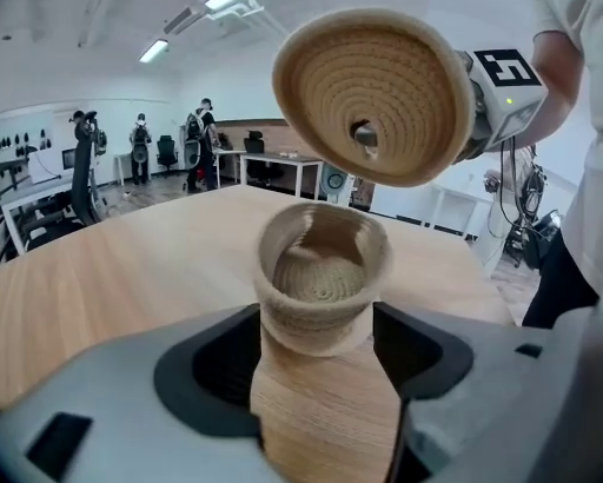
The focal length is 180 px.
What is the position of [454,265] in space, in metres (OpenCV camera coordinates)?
(0.293, 0.055, 0.278)

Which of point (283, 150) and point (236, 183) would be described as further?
point (236, 183)

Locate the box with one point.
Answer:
(324, 280)

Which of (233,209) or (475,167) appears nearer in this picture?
(233,209)

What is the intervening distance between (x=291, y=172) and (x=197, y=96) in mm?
3339

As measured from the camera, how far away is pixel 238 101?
296.1cm

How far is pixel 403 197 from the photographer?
250.1 cm

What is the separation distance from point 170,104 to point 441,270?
6.23 m

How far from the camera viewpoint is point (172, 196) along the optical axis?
2.71 meters

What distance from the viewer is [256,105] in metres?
2.86

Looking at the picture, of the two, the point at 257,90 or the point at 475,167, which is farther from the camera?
the point at 257,90

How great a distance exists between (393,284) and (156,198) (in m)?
3.59

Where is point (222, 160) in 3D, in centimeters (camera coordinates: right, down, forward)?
(-191.9, -186.6, 380.0)

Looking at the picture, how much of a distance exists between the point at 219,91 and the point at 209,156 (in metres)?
1.80

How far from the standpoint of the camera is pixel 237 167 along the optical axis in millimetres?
3762

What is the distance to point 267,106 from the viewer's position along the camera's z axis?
9.123ft

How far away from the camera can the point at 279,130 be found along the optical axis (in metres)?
2.94

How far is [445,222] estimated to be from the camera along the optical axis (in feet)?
7.56
